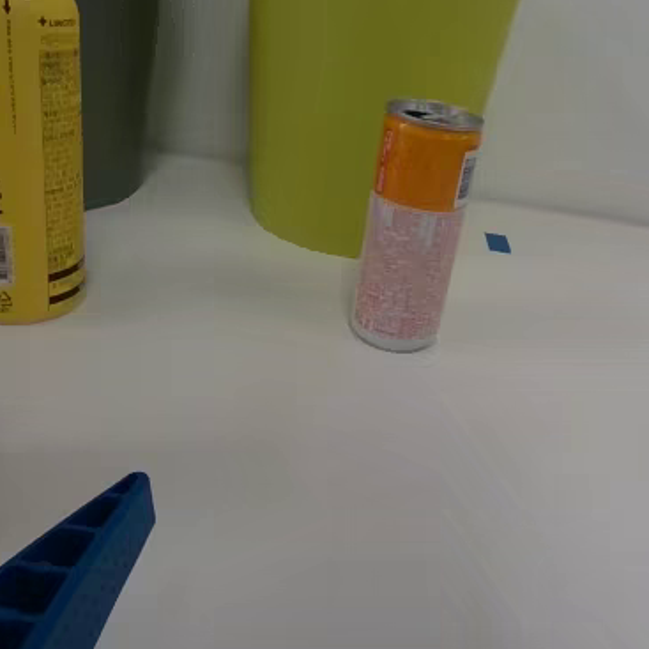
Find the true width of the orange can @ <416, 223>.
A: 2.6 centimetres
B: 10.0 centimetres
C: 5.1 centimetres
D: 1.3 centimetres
C
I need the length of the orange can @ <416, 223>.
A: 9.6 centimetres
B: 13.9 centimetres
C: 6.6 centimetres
B
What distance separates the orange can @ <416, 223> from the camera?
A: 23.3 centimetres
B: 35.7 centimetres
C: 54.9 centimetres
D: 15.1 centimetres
B
